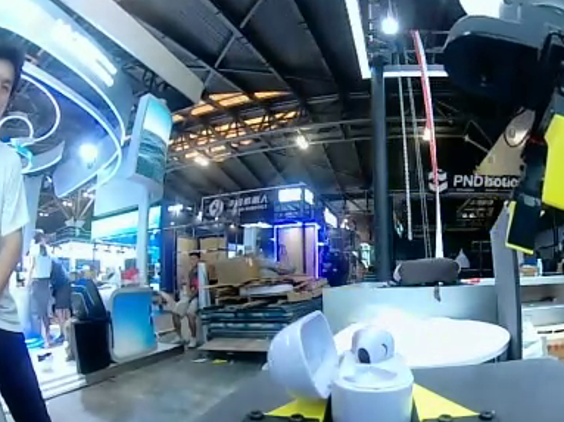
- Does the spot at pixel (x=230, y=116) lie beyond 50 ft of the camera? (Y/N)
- N
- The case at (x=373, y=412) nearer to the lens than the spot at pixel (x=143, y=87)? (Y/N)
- Y
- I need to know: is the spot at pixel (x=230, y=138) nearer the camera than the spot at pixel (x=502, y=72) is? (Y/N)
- N
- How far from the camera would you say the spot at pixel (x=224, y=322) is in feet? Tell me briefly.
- Somewhere near 10.0 ft.
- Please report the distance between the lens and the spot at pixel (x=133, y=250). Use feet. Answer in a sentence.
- The depth is 13.1 ft.
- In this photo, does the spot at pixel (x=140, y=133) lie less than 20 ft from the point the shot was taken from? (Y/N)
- Y
